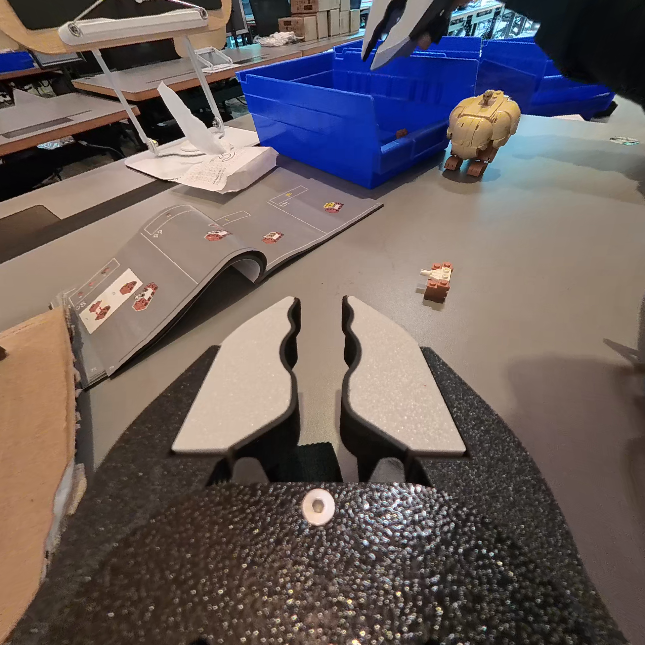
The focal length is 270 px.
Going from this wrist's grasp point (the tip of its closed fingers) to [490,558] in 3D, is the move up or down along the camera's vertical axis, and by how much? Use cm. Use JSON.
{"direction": "down", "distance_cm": 4.8}

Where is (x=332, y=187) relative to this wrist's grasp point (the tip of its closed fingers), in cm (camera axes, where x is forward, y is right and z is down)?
(23.2, 1.4, -17.7)

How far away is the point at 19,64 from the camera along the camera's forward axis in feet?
7.758

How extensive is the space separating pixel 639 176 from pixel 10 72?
164.79 inches

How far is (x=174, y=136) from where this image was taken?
1748 mm

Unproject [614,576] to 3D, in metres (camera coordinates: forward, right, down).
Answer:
(0.121, 0.131, 0.114)

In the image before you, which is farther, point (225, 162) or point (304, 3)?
point (304, 3)

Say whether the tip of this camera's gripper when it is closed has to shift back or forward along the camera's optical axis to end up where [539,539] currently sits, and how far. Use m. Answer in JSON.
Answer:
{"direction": "back", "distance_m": 0.095}

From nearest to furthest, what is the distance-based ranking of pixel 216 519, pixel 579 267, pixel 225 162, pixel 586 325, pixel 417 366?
pixel 216 519 < pixel 417 366 < pixel 586 325 < pixel 579 267 < pixel 225 162

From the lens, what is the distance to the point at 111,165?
48.0 cm

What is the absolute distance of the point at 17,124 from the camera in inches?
47.83

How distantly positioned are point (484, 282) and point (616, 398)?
0.389 ft

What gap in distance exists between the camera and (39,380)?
0.651 ft

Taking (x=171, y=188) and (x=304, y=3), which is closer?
(x=171, y=188)

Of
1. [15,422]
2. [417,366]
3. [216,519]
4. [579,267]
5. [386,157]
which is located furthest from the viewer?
[386,157]

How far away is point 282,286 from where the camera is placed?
10.07 inches

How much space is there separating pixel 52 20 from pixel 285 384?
58.6cm

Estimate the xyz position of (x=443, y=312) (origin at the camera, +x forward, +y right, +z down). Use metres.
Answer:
(0.224, 0.100, -0.008)

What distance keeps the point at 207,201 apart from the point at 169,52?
2383mm

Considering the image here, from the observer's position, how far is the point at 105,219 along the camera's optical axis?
35.7 centimetres

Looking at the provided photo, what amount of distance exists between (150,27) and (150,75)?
5.558ft

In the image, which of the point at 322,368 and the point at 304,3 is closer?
the point at 322,368

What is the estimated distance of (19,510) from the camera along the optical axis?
0.147 metres

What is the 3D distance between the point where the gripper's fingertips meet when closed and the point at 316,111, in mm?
328

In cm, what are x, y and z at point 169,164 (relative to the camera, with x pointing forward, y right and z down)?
(45.7, -25.8, -26.7)

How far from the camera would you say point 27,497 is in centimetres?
15.1

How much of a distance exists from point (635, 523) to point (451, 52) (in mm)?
937
